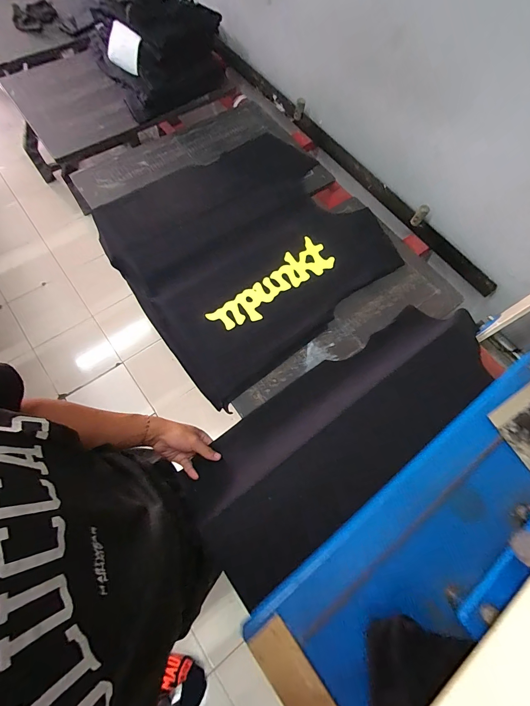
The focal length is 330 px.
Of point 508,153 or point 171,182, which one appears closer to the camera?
point 508,153

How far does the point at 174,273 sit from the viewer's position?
0.810 metres

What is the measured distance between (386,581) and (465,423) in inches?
10.14

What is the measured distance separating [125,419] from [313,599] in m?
0.391

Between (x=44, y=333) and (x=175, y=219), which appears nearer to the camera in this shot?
(x=175, y=219)

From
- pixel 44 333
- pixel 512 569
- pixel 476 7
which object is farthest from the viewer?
pixel 44 333

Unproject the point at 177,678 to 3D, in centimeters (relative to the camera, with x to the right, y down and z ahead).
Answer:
(-30.8, 114.7, 115.1)

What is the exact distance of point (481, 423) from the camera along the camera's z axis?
49.8cm

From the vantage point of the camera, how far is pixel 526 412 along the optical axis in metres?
0.502

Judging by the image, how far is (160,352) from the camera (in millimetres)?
1678

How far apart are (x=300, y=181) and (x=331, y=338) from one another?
0.498 m

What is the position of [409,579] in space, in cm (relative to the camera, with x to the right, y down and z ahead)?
(18.0, 28.2, 40.7)

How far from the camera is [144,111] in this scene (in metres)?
1.046

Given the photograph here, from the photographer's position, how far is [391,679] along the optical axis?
373 millimetres

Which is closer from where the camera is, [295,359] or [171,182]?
[295,359]

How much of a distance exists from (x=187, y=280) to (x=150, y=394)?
3.255 feet

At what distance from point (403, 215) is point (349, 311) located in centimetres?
40.6

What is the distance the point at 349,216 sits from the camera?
2.954ft

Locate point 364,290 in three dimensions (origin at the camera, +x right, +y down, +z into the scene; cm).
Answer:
(24.2, -15.2, 79.3)

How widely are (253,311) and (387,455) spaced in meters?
0.412

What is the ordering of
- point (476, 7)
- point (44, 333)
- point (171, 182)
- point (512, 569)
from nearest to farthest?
point (512, 569), point (476, 7), point (171, 182), point (44, 333)

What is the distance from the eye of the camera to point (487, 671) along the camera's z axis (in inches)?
11.27

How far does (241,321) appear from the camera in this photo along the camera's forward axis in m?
0.745
